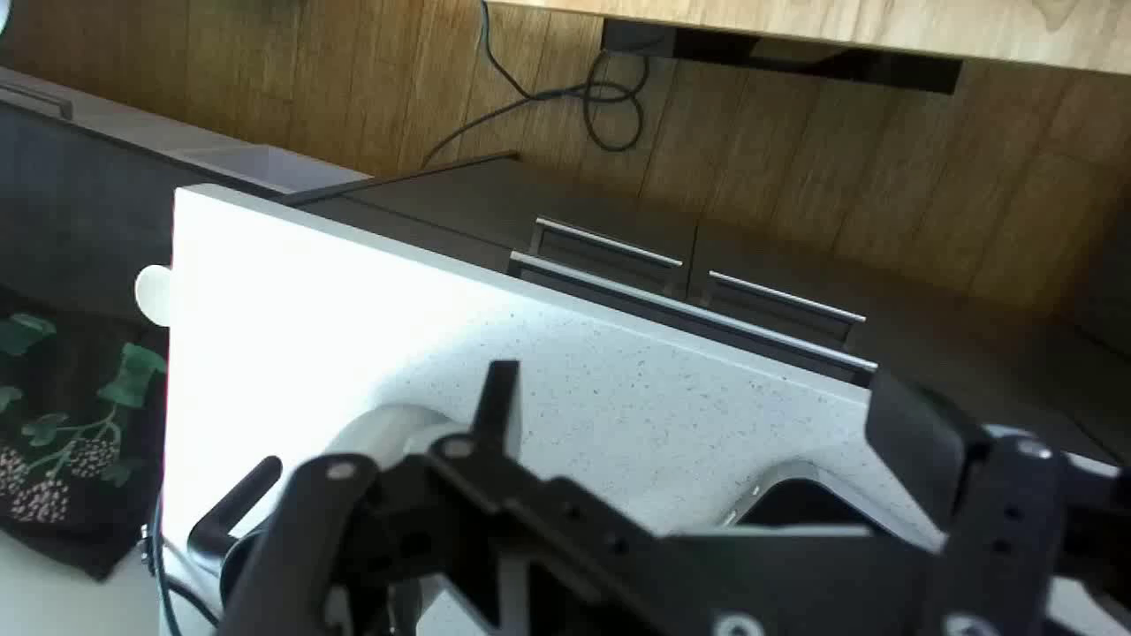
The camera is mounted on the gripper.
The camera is 47.7 centimetres above the work surface.
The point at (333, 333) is 0.0 centimetres above the work surface.
